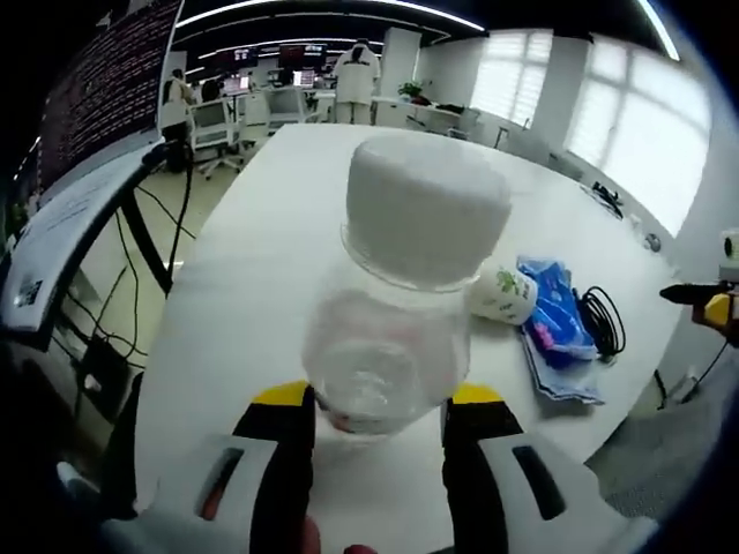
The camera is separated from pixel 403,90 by 115 in.
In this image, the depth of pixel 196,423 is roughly 5 in.
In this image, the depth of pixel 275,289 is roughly 9 in.
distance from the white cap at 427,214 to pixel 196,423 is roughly 9 in
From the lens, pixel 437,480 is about 5 in away.
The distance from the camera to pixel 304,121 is 81 in.
